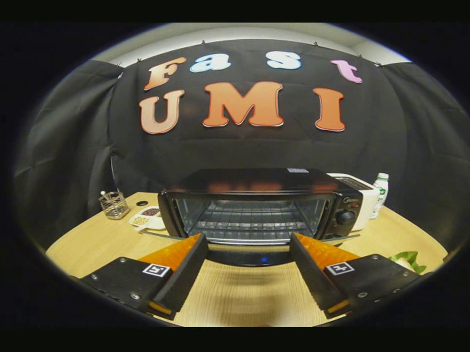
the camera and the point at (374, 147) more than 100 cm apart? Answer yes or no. no
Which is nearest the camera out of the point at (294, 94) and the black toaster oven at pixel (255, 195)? The black toaster oven at pixel (255, 195) is in front.
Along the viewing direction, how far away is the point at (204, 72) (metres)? Approximately 0.630 m.
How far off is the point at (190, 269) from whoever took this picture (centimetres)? The depth is 9.7 cm.
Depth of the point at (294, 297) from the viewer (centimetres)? I'd say 19.4 cm.
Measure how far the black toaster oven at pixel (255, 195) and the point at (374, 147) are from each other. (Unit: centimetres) approx 77.7 cm
